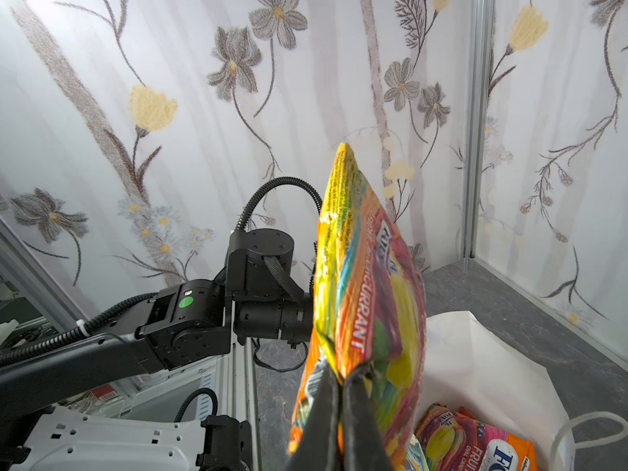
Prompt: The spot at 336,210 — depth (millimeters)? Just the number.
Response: 106

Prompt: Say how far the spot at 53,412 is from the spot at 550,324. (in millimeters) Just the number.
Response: 886

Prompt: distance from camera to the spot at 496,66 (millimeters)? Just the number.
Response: 571

